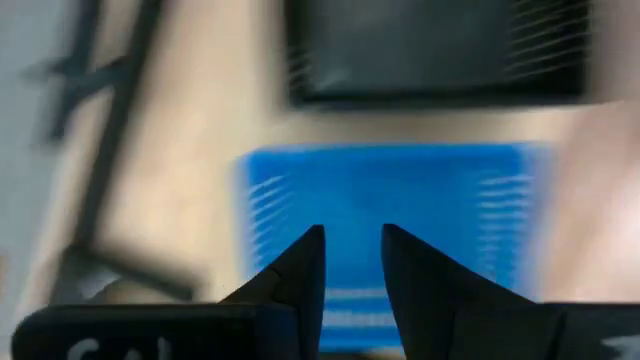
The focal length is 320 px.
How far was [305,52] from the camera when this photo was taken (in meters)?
0.252

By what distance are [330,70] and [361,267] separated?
16.1cm

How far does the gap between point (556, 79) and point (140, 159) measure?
341 millimetres

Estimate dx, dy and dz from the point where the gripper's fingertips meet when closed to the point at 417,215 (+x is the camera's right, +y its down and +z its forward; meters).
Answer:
(0.065, 0.007, 0.149)

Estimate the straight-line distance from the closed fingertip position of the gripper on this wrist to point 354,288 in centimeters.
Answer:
17.7

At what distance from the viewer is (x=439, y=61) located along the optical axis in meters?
0.244

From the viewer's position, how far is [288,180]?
9.91 inches

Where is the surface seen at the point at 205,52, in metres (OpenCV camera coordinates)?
(-0.095, -0.106, 0.260)

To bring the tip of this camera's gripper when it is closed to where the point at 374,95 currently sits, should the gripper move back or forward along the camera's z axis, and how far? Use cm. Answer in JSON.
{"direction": "forward", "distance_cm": 14.2}

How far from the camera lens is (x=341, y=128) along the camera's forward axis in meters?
0.260

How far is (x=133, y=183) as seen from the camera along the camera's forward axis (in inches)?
11.14

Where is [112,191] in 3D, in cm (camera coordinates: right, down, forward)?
(-18.7, 0.7, 28.5)

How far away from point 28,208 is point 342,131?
11.50 inches

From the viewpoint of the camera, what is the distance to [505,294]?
0.202ft

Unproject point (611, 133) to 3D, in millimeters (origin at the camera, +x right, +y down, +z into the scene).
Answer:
(225, -39, 249)

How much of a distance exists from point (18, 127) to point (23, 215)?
7.9cm

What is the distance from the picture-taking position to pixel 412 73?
0.247 meters

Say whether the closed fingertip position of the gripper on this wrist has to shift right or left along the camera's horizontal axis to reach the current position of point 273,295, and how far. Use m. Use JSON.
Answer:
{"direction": "left", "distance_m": 0.019}

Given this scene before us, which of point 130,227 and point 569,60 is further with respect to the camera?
point 130,227

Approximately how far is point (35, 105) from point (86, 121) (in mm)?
49

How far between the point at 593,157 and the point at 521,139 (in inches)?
2.29

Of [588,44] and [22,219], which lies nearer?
[588,44]

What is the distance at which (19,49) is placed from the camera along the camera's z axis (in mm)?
270

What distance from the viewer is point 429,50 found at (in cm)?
24.3
